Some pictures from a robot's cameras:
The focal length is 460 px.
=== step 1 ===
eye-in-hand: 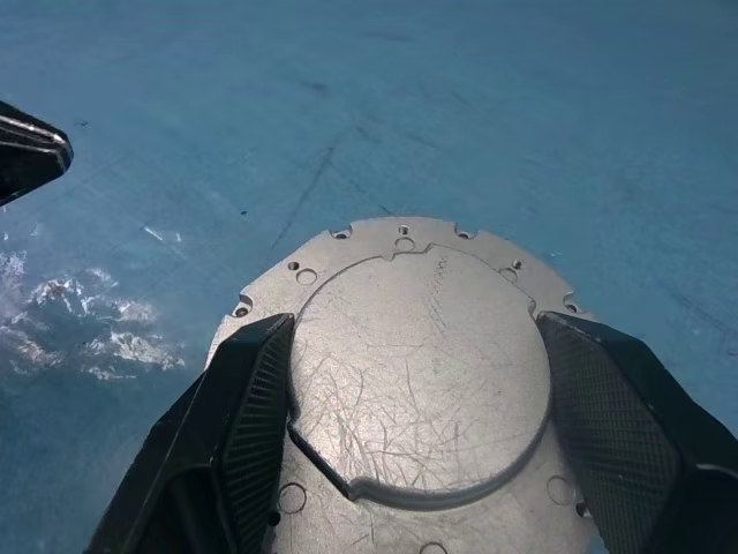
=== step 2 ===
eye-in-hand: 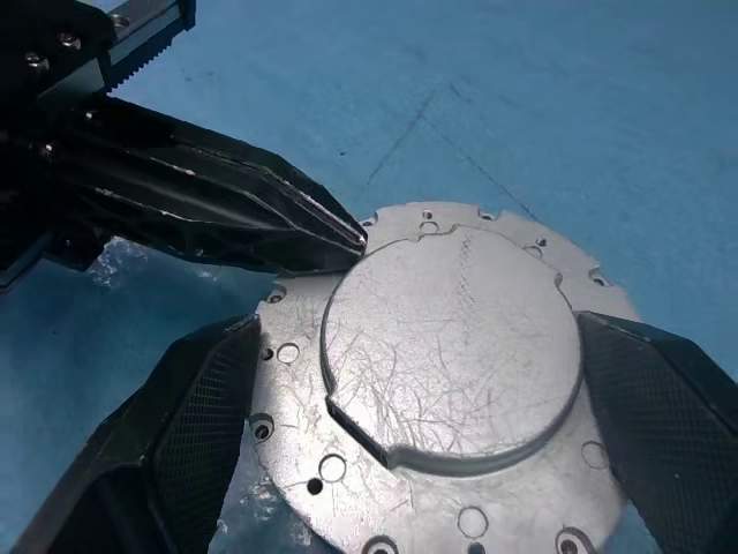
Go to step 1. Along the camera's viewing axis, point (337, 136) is 20.0 centimetres out.
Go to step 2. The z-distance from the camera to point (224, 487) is 8.1 centimetres.
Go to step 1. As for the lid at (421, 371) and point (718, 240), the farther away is point (718, 240).
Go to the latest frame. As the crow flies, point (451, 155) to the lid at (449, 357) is 11.8 centimetres.
